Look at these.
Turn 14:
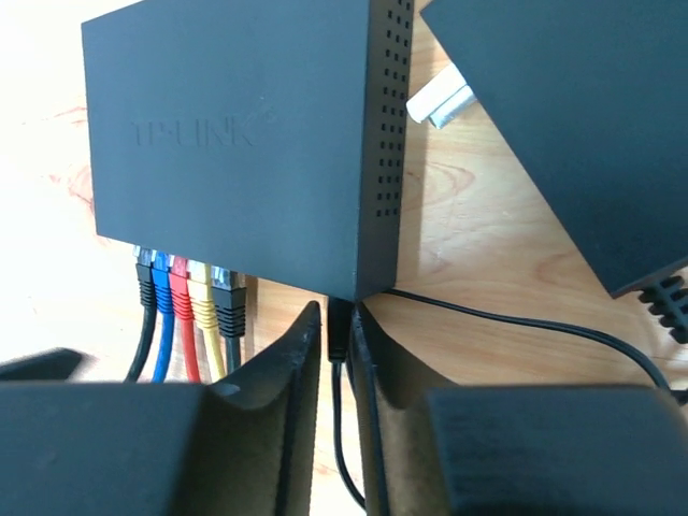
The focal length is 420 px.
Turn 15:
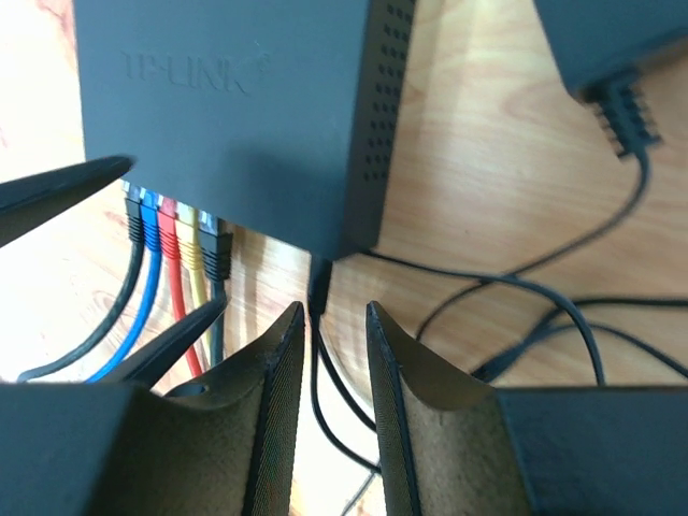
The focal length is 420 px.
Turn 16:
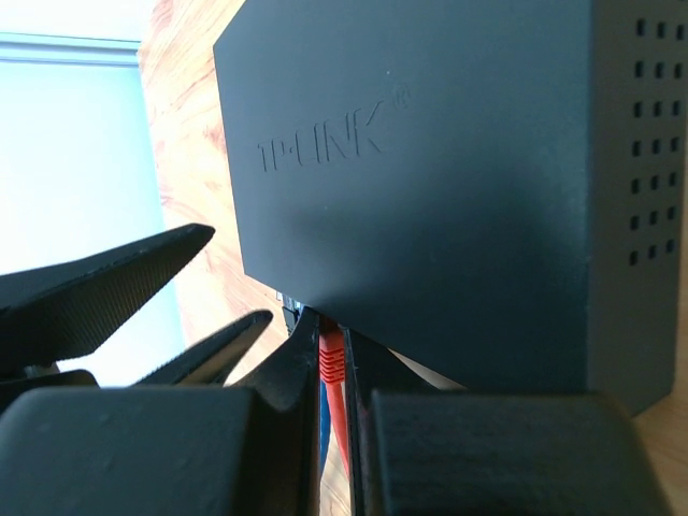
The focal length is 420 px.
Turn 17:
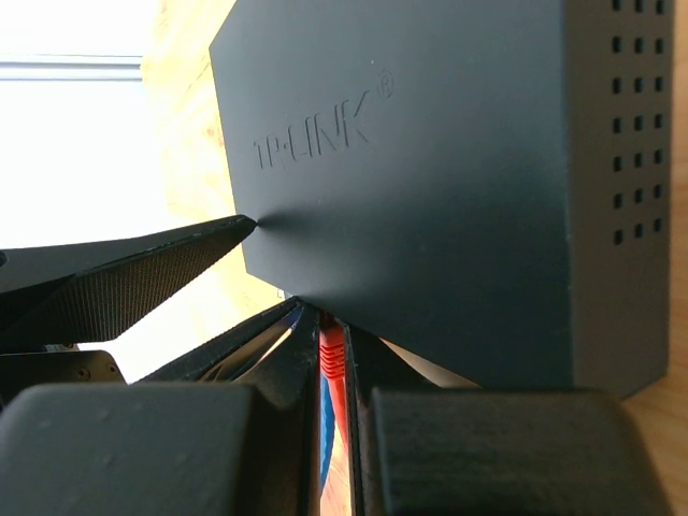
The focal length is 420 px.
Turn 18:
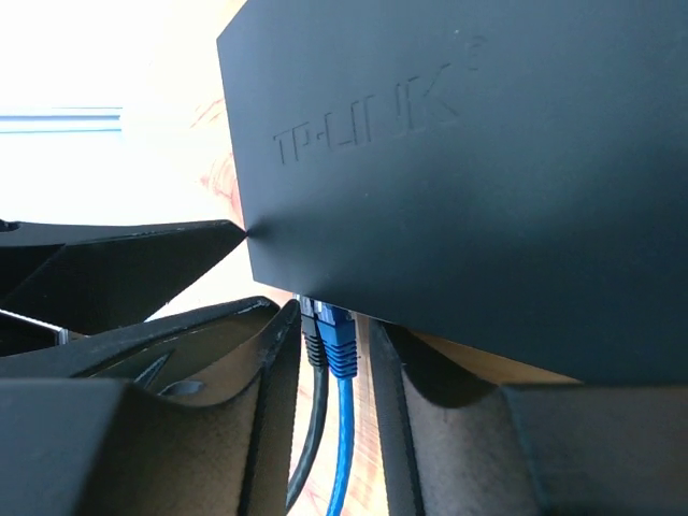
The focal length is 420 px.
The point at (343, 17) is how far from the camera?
96 mm
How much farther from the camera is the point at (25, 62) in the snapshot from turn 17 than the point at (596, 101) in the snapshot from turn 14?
451 mm
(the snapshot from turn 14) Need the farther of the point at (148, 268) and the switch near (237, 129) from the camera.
the point at (148, 268)
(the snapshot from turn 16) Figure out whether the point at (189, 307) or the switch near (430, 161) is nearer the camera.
the switch near (430, 161)
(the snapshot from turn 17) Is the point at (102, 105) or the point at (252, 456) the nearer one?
the point at (252, 456)
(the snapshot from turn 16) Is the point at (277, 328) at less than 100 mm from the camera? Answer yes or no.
no
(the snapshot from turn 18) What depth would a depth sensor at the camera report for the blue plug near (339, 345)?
148 mm
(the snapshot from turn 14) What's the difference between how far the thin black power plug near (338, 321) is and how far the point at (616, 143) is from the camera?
63 mm
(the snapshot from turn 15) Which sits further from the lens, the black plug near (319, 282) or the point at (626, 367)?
the black plug near (319, 282)
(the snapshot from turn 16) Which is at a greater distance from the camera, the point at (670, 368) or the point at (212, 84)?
the point at (212, 84)
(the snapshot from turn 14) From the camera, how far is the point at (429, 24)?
89 mm
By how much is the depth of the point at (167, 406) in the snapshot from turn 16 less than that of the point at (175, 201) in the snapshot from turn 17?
495 mm
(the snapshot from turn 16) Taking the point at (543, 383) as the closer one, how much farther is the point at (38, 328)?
67 mm
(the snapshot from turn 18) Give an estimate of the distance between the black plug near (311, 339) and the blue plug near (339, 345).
16 mm
